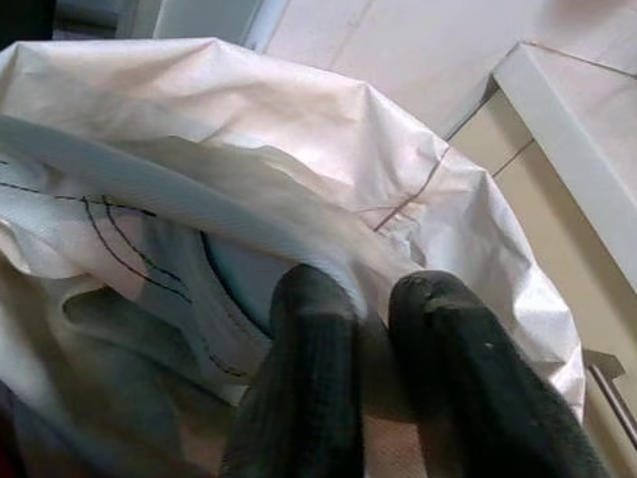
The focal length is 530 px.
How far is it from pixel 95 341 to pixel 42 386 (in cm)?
2.3

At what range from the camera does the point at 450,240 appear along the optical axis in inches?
16.21

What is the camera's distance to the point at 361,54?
1.231 feet

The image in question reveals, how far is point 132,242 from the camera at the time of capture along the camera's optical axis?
0.562 feet

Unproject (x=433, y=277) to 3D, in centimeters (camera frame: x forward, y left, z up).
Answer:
(9.2, -1.9, -0.6)

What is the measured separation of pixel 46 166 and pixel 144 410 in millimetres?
90

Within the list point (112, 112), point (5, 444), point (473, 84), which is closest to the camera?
point (5, 444)

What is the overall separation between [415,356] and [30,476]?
16.0 centimetres

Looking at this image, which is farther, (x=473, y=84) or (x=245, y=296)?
(x=473, y=84)

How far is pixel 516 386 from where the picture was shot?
63 mm

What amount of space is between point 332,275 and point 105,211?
0.332 ft

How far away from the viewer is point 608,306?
1.331 feet

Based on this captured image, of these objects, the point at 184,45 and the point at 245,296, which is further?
the point at 184,45

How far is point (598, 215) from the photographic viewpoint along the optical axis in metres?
0.404

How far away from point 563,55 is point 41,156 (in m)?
0.449

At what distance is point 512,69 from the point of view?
44.8 centimetres

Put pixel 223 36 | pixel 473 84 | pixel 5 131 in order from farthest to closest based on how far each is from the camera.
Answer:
pixel 473 84
pixel 223 36
pixel 5 131

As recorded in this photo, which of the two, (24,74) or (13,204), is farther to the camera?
(24,74)

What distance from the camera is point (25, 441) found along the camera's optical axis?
184 mm

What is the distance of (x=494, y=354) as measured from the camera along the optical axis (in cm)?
6.8

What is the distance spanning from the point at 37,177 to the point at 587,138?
387mm

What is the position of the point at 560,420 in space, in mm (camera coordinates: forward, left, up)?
(61, -28, -21)

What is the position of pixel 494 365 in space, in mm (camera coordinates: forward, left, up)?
(66, -22, -16)
